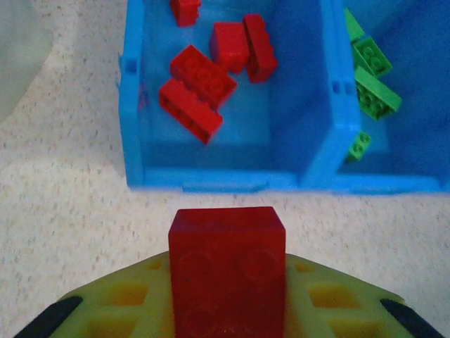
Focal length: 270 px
(1) With depth measured from the camera, does `depth(the green plastic brick at <369, 56>) > depth(the red lego at <227, 253>)` hold?
Solution: yes
(2) If a grayscale depth render shows close things white and distant things black, which would be whiter, the red lego at <227, 253> or the red rectangular plastic brick at <181, 103>?
Solution: the red lego
(3) Which side of the green plastic brick at <369, 56>, left or right in the camera view, faces away from the red rectangular plastic brick at <181, 103>?
Solution: right
(4) Is this statement false or true: the red rectangular plastic brick at <181, 103> is not to the right of the green plastic brick at <369, 56>?
Solution: true
